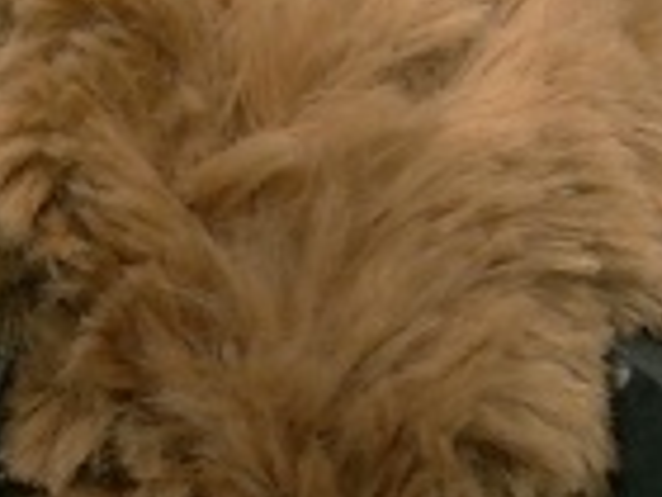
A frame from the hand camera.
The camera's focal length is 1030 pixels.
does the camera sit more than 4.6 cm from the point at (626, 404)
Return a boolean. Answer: true
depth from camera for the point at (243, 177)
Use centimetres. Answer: I'd estimate 8 cm.
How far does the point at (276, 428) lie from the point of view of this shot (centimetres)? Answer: Its depth is about 8 cm.
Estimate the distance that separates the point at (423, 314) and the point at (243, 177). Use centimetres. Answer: roughly 2 cm
